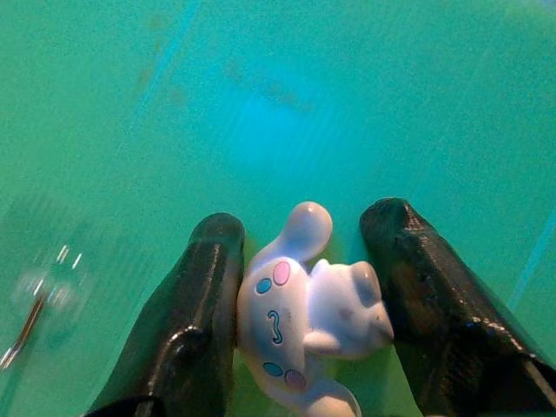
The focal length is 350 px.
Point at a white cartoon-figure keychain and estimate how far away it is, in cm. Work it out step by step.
Position in the image: (305, 313)
Endpoints: (242, 283), (390, 343)
Apparent size = √((390 - 242)² + (343 - 283)²) = 160 px
True size ≈ 3.7 cm
Distance = focal length · true size / apparent size = 350 · 3.7 / 160 = 8.1 cm
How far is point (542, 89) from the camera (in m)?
0.108
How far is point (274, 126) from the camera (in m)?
0.113
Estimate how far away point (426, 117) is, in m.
0.110
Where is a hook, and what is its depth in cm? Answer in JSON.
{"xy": [38, 300], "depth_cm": 11.2}
